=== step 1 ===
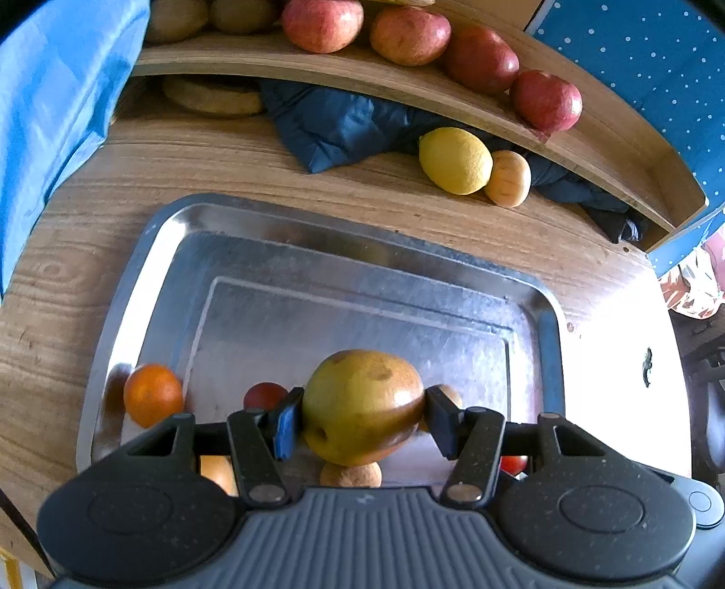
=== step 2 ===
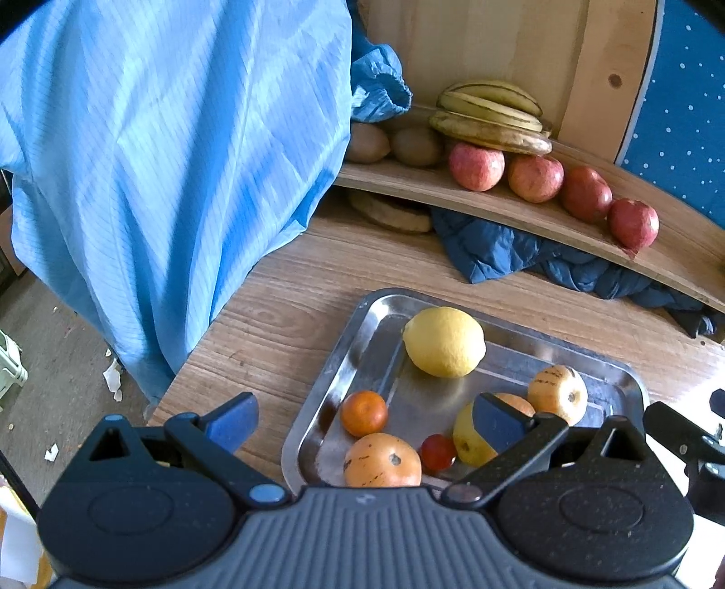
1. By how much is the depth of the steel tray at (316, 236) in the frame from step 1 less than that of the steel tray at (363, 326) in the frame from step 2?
2.9 in
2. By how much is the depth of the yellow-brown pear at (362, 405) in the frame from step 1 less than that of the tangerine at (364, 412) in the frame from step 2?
3.6 in
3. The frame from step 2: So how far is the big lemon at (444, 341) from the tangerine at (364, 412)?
2.9 in
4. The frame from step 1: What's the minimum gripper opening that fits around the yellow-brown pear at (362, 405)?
1.9 in
